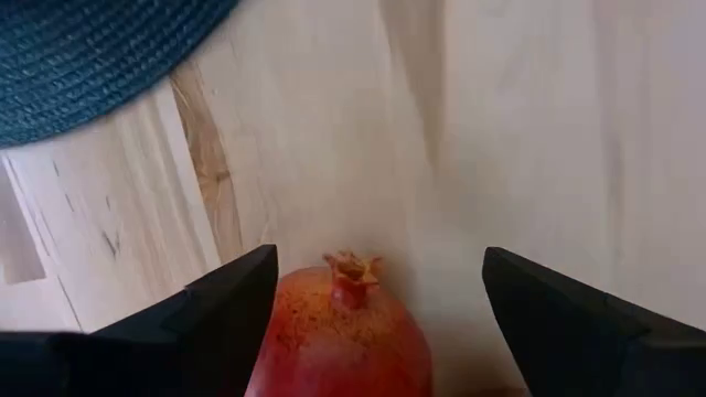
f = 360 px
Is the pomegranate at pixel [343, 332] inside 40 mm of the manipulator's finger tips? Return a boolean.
True
